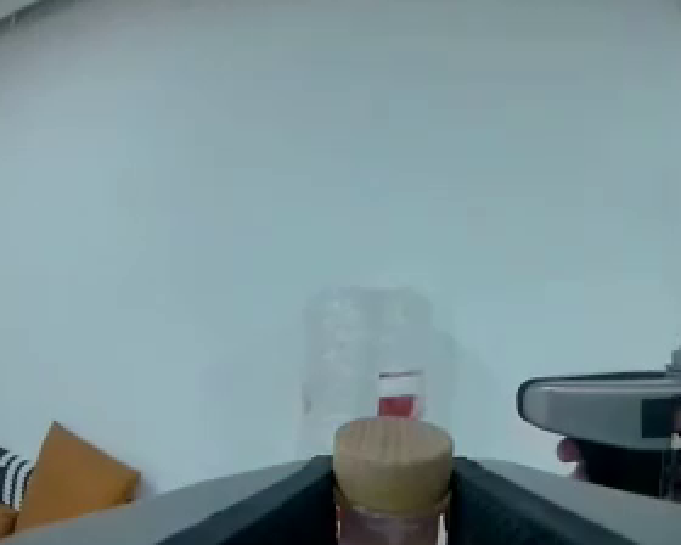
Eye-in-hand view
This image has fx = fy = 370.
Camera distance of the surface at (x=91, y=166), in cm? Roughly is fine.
~122 cm.
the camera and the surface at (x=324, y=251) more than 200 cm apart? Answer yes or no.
No.
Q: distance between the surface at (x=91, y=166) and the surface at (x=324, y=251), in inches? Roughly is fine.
~38 in.
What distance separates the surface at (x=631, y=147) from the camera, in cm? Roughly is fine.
~88 cm.
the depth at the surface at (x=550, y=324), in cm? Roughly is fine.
~86 cm.
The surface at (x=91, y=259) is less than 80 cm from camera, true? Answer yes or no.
No.
